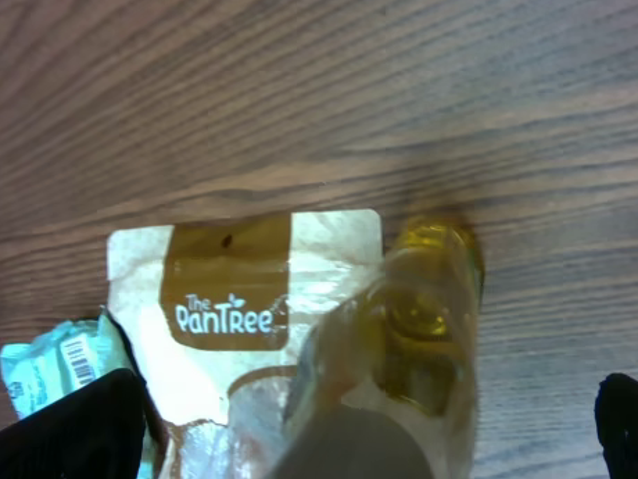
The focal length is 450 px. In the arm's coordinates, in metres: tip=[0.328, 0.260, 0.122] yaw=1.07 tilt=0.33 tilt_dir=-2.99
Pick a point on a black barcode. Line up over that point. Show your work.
Black barcode: pixel (72, 349)
Going straight down, the gripper lands at: (380, 395)
Offset right in the picture: about -0.193 m
Offset up in the picture: about -0.056 m (as if seen from straight overhead; perspective puts the point's pixel above the landing spot)
Picture right, in the arm's axes = (cos(yaw), sin(yaw)) = (cos(1.07), sin(1.07)) = (0.480, 0.877)
Picture up, in the arm's axes = (-sin(yaw), cos(yaw)) = (-0.877, 0.480)
Move = offset right * picture right + offset up * picture up = -0.193 * (0.480, 0.877) + (-0.056) * (-0.877, 0.480) = (-0.044, -0.196) m
Target = tip + move = (0.328, 0.260) + (-0.044, -0.196) = (0.284, 0.064) m
Length of the move = sqrt((-0.044)^2 + (-0.196)^2) = 0.201 m
Lined up before moving (within 0.02 m)? 0.201 >= 0.02, so no
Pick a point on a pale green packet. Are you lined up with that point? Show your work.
Pale green packet: pixel (50, 365)
Going straight down, the gripper lands at: (380, 395)
Offset right in the picture: about -0.205 m
Offset up in the picture: about -0.064 m (as if seen from straight overhead; perspective puts the point's pixel above the landing spot)
Picture right, in the arm's axes = (cos(yaw), sin(yaw)) = (cos(1.07), sin(1.07)) = (0.480, 0.877)
Picture up, in the arm's axes = (-sin(yaw), cos(yaw)) = (-0.877, 0.480)
Move = offset right * picture right + offset up * picture up = -0.205 * (0.480, 0.877) + (-0.064) * (-0.877, 0.480) = (-0.042, -0.211) m
Target = tip + move = (0.328, 0.260) + (-0.042, -0.211) = (0.286, 0.049) m
Length of the move = sqrt((-0.042)^2 + (-0.211)^2) = 0.215 m
Lined up (within 0.02 m)? 0.215 >= 0.02, so no
